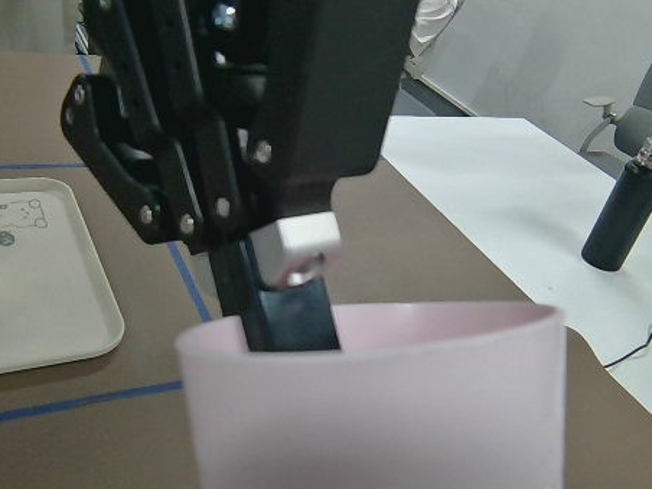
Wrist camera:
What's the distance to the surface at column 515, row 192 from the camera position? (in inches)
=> About 51.9 in from the camera.
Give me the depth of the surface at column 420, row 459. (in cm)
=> Its depth is about 13.7 cm.
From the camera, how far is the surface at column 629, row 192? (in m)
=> Around 1.067 m.
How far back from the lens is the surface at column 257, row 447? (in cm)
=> 14.2 cm from the camera.
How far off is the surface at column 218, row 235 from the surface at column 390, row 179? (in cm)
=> ~83.9 cm
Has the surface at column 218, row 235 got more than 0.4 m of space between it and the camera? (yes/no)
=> No
